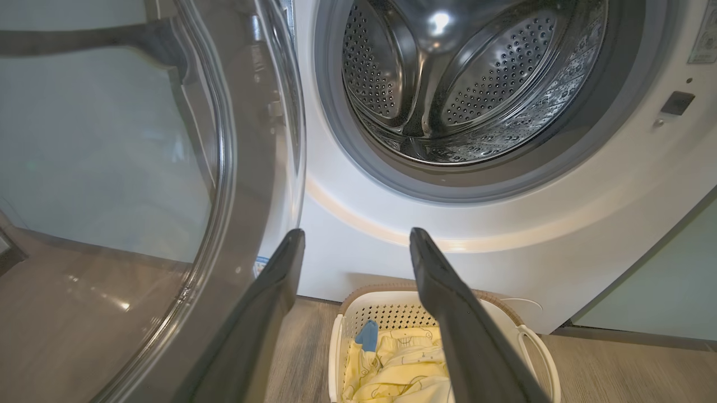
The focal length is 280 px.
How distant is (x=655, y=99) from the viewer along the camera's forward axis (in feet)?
0.814

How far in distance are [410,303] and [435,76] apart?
1.600 ft

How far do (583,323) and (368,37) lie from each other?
0.678 meters

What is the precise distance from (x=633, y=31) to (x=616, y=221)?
21.5cm

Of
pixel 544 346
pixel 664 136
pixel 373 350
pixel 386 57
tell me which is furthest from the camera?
pixel 386 57

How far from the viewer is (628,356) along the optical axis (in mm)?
520

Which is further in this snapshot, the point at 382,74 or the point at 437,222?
the point at 382,74

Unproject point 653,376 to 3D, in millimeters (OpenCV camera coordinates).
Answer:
(577, 353, 490)

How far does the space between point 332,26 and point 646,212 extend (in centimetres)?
41.1

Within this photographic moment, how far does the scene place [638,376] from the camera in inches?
19.33

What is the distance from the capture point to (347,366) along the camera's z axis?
43.5 centimetres

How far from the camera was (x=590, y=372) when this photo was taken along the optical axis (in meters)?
0.495

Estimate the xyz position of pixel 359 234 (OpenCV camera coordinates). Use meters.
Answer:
(0.002, 0.059, 0.411)

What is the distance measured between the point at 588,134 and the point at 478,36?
379 mm

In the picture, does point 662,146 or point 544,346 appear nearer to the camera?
point 662,146

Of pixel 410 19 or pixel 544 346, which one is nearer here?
pixel 544 346

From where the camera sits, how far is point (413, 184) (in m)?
0.362

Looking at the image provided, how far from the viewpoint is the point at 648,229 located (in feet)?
1.068

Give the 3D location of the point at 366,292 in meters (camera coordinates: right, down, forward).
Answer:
(0.014, 0.160, 0.451)

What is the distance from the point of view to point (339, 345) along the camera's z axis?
1.274 ft

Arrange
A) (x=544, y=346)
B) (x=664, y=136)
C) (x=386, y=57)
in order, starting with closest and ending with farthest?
(x=664, y=136) < (x=544, y=346) < (x=386, y=57)

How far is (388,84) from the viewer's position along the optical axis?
64.0 cm

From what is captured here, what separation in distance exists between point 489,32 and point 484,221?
41.2 centimetres
